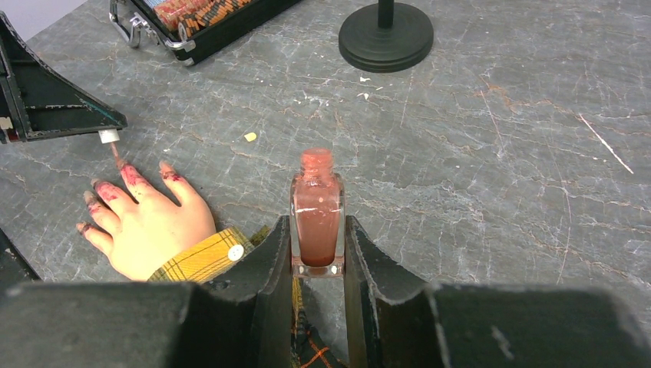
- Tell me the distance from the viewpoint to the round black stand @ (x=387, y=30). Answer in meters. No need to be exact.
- about 0.37 m
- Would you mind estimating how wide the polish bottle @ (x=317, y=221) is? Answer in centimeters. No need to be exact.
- about 2 cm
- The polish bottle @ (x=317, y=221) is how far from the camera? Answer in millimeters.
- about 119 mm
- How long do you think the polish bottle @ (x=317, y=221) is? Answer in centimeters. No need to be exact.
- about 5 cm
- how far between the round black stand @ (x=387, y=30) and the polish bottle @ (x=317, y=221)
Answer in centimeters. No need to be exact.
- about 33 cm
